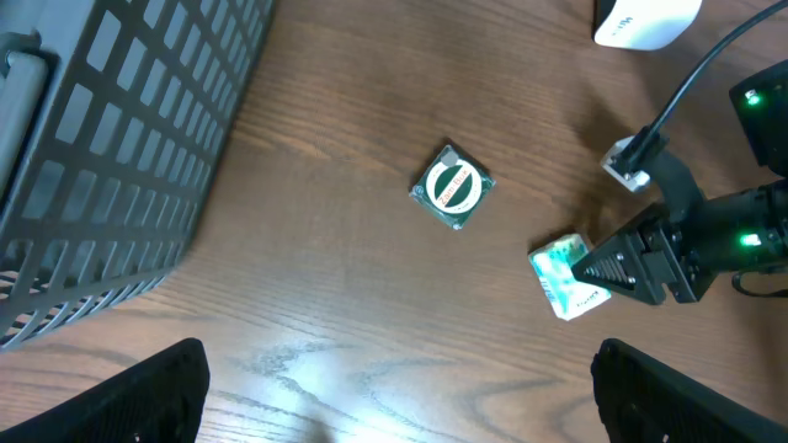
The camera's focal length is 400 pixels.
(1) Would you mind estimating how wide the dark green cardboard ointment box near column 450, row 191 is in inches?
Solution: 2.5 inches
